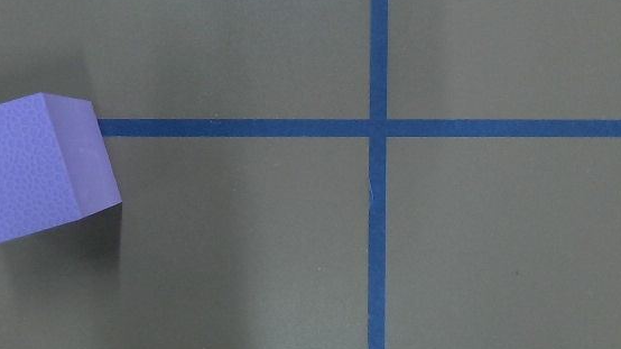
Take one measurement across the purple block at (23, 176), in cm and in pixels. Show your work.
True size ~ 5.9 cm
Endpoints: (1, 104), (40, 230)
Size in pixels = sqrt((40 - 1)**2 + (230 - 104)**2) = 132 px
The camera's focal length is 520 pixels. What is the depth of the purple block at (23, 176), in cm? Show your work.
Depth = focal length * true size / size in pixels = 520 * 5.9 / 132 = 23.2 cm
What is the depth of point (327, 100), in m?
0.30
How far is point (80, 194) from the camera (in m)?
0.24
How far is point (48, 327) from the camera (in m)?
0.31
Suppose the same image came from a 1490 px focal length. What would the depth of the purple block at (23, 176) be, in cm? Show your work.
Depth = focal length * true size / size in pixels = 1490 * 5.9 / 132 = 66.6 cm
